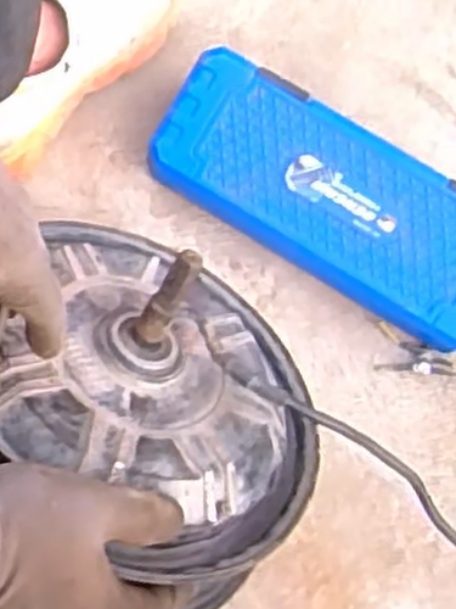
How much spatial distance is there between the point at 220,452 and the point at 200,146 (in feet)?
0.87

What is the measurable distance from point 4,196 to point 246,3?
0.49 metres

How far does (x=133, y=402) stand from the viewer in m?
0.51

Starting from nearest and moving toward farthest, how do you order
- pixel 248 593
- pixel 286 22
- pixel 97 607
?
pixel 97 607 < pixel 248 593 < pixel 286 22

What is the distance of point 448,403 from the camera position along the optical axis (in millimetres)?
729

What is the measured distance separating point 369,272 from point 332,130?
11.2 cm

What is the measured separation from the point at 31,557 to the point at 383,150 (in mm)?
407

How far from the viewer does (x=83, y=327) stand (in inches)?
20.87

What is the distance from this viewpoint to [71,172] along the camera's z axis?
28.11 inches

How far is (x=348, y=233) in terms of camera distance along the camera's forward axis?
2.239 feet

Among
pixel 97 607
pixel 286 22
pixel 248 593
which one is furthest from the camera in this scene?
pixel 286 22

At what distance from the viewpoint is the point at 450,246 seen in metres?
0.68

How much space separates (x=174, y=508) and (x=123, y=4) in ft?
1.42

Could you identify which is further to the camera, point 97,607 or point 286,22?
point 286,22

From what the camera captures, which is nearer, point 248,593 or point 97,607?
point 97,607

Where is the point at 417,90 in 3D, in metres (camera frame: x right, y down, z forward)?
(0.175, -0.199, 0.811)

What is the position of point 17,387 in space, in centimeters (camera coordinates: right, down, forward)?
(-11.6, 4.5, 47.6)

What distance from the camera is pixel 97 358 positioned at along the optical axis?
51.5cm

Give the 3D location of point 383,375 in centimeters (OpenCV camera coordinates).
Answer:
(12.2, 5.4, 72.1)

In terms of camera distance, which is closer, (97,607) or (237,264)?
(97,607)

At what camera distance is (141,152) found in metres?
0.73

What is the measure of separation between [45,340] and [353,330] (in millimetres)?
343

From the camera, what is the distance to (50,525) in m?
0.41
